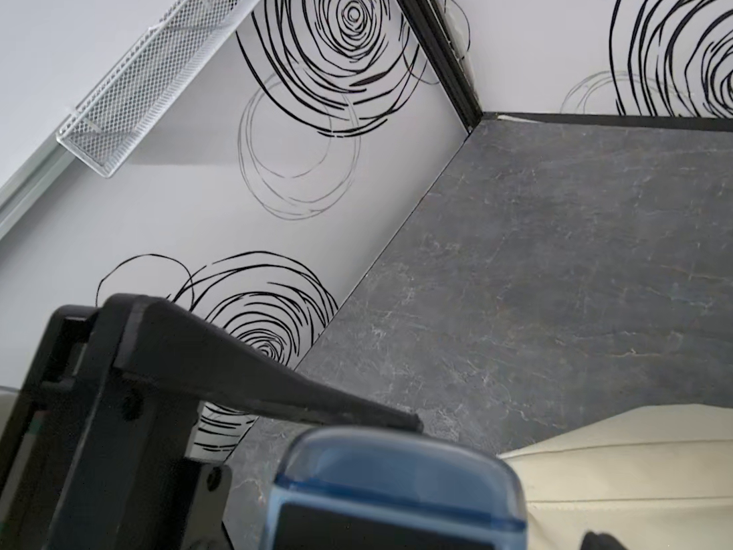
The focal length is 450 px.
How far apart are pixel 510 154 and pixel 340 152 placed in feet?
0.871

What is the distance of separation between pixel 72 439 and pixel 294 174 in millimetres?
618

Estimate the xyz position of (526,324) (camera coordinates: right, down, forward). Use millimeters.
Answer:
(181, 53, 488)

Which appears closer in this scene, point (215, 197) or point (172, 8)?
point (172, 8)

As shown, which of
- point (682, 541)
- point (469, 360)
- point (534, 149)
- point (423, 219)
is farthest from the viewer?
point (423, 219)

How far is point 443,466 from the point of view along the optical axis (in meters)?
0.086

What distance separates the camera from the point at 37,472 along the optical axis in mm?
109

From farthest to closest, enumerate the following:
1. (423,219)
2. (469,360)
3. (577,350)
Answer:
(423,219) > (469,360) > (577,350)

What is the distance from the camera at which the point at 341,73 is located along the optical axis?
2.301 feet

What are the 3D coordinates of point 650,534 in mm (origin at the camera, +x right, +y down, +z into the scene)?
(187, 159, 270)

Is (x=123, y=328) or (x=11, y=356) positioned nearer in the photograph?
(x=123, y=328)

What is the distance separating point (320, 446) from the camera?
0.094 metres

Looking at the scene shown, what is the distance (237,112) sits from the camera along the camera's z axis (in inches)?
25.22

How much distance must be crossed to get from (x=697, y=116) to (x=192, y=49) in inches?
24.01

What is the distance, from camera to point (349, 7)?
0.683 m

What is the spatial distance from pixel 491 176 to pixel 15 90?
1.907 feet

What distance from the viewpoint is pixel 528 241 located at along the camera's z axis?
557 millimetres

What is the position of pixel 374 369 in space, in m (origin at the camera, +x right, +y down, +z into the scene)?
(0.013, 0.119, 0.595)

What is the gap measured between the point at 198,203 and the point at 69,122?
16.5cm

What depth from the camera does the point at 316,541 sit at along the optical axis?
0.083 metres

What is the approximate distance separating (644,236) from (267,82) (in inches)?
20.34

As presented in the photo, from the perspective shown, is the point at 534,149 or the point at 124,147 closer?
the point at 124,147

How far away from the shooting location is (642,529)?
27.3 centimetres
